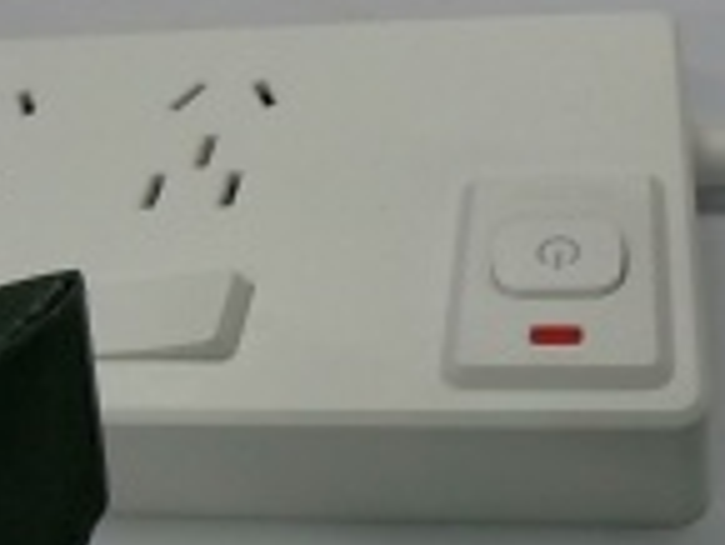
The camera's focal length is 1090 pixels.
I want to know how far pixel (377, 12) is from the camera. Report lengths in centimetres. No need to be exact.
24
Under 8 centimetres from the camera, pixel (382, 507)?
No
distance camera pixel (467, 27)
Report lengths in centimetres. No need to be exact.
19
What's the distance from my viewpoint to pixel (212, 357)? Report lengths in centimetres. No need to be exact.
15
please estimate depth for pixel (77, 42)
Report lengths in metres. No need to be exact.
0.21
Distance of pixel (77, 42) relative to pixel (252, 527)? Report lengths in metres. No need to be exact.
0.10
